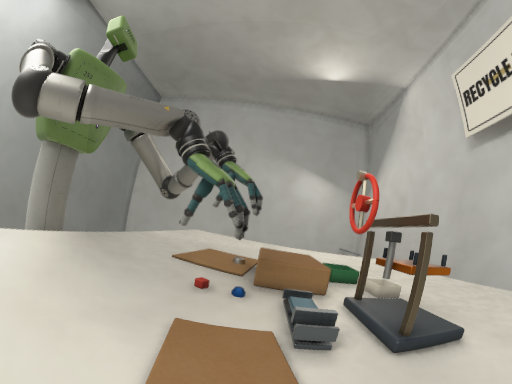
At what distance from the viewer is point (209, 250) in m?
0.82

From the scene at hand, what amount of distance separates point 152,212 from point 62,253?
269.3 centimetres

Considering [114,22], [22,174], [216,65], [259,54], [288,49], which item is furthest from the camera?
[216,65]

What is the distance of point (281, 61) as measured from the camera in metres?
1.98

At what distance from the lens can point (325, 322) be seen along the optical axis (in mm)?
243

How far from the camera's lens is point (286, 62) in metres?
1.98

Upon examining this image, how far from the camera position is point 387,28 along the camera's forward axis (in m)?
1.19

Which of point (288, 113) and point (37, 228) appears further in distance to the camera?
point (288, 113)

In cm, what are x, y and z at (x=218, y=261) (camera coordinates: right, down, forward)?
(-11.7, 21.7, 65.2)

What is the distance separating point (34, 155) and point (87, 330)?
2037 millimetres

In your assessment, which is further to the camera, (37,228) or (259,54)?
(259,54)

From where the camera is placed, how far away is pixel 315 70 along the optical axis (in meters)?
2.01

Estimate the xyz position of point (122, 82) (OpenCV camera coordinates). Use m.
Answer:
(-0.480, -0.394, 0.613)

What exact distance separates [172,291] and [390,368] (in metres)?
0.35

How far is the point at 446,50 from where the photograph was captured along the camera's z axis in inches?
40.88

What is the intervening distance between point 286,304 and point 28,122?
2.15 metres

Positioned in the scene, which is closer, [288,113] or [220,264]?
[220,264]

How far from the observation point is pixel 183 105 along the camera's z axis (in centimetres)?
301.4

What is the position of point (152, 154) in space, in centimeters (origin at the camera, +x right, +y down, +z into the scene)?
(-40.5, -14.7, 77.9)

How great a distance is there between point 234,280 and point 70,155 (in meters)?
0.63

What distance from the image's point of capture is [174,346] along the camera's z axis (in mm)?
168

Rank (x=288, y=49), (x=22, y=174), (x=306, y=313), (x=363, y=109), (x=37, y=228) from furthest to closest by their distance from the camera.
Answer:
(x=363, y=109), (x=288, y=49), (x=22, y=174), (x=37, y=228), (x=306, y=313)

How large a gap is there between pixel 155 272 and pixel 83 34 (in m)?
2.38
